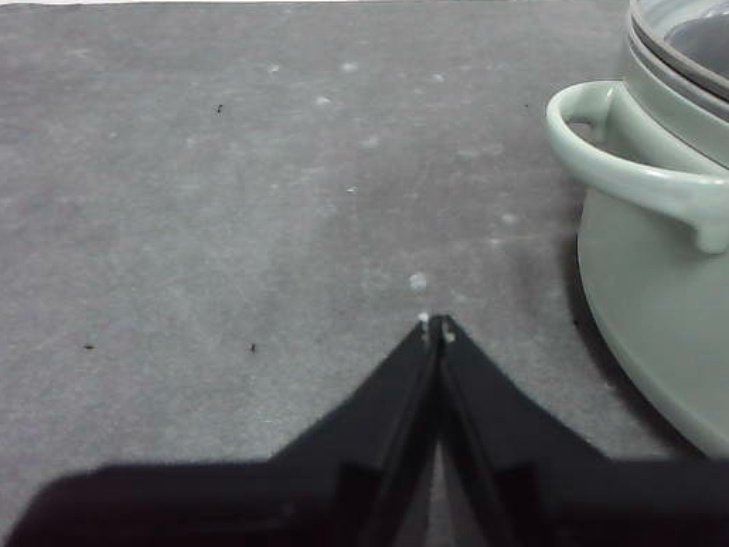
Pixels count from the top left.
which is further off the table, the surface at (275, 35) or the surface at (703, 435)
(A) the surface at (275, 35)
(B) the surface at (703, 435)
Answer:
B
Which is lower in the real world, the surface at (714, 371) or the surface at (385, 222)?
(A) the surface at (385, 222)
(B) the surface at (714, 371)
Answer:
A
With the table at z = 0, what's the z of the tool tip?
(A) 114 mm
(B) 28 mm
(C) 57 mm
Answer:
A
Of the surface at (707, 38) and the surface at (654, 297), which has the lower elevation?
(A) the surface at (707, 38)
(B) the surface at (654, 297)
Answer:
B
